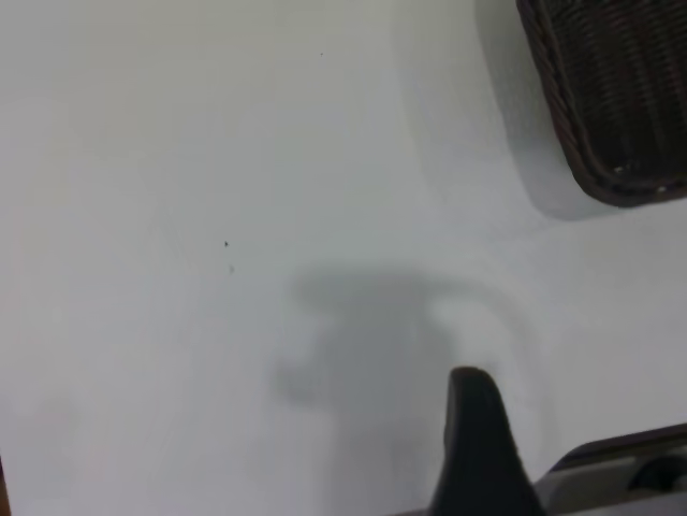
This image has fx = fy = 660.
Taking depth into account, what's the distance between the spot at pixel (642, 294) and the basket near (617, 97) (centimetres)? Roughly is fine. Approximately 15 centimetres.
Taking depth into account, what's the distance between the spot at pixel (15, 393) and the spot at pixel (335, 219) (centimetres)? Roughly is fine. Approximately 29 centimetres.
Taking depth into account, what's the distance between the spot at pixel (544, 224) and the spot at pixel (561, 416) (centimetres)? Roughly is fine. Approximately 14 centimetres.
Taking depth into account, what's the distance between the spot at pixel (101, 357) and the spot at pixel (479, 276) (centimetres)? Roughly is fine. Approximately 30 centimetres.
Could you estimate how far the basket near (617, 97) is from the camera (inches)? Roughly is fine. Approximately 19 inches.
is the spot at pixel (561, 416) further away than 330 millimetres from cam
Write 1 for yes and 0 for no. 1
